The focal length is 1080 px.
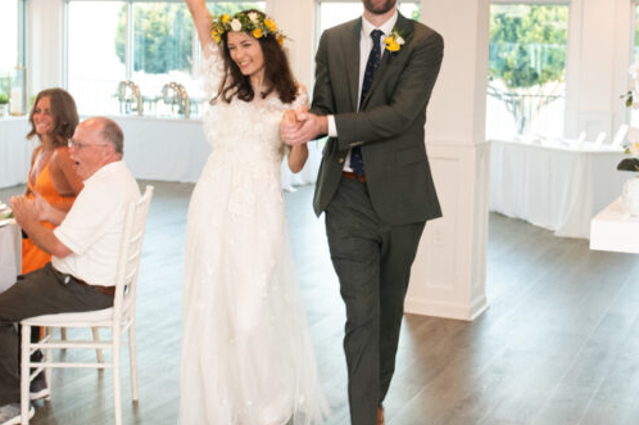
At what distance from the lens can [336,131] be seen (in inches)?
154

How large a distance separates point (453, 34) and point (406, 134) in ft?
8.54

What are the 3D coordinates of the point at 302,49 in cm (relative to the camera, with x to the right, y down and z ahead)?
(-23, -216, 1430)

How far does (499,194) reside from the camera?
38.7ft

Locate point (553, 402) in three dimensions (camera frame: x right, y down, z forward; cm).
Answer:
(108, 87, 499)

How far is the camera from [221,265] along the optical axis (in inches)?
160

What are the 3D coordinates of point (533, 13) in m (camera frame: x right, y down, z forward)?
(2.69, -2.51, 13.64)

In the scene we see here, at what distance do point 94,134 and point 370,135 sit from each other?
3.89ft

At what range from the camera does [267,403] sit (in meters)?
4.16

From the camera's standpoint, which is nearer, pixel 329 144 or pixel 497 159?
pixel 329 144

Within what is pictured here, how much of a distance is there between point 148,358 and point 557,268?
13.1 feet

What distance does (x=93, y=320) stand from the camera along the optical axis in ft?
14.3

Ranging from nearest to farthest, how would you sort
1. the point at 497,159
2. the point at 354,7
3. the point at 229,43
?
the point at 229,43 → the point at 497,159 → the point at 354,7

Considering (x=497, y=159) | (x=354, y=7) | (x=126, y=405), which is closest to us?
(x=126, y=405)

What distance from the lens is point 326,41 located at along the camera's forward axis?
13.7ft

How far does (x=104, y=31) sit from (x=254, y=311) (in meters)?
12.4

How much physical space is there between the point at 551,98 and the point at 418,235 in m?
9.94

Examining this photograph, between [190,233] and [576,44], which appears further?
[576,44]

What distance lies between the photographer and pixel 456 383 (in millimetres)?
5254

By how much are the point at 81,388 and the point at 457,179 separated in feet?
8.96

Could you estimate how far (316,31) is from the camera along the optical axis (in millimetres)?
14455

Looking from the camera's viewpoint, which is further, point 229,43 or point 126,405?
point 126,405

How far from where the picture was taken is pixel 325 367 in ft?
17.9
